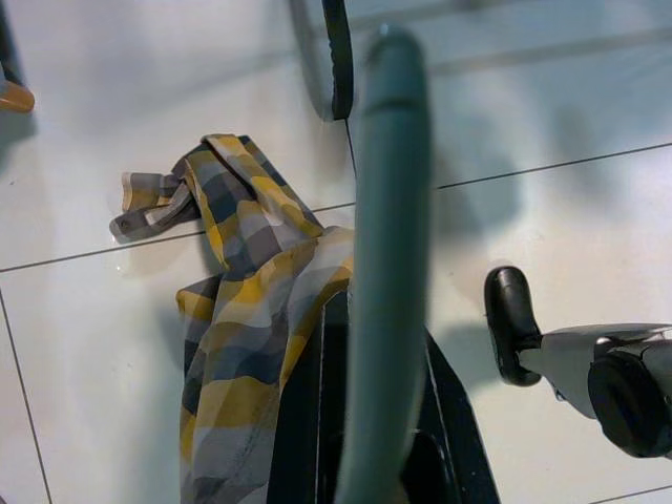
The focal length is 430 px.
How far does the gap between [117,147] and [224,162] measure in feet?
0.74

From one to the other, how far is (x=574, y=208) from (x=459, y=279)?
0.23 m

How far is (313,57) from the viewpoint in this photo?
2.165ft

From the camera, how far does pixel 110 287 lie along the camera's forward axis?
2.179 ft

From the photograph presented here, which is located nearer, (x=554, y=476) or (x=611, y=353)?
(x=611, y=353)

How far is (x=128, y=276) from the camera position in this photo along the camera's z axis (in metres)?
0.67

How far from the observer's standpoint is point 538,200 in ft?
2.27

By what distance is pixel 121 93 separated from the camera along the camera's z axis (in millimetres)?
653

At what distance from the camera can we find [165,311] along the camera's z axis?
2.200 ft

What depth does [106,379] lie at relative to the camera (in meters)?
0.67

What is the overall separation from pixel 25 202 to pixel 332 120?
49.0 cm

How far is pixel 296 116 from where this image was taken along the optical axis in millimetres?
667

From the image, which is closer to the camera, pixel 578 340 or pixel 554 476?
pixel 578 340

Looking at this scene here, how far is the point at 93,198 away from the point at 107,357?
25.0 cm

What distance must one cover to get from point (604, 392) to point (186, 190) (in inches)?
21.97

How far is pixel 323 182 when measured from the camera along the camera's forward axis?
67.6 cm

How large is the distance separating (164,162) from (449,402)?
679 mm

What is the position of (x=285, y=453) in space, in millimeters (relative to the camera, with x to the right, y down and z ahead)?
(-9, 31, 65)

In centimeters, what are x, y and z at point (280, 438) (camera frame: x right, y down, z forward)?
(-1.0, 3.0, 6.8)

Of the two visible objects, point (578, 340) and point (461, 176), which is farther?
point (461, 176)

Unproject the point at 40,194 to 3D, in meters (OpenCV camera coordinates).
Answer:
(-0.463, -0.087, 0.651)
